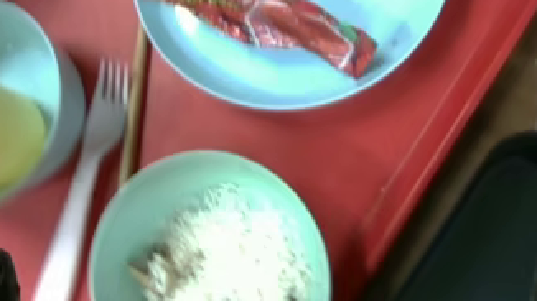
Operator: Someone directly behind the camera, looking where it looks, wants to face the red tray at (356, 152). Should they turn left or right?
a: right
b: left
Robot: a
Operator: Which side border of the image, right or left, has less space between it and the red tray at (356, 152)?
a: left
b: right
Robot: b
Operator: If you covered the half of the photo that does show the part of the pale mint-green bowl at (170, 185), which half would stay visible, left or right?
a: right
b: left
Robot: a
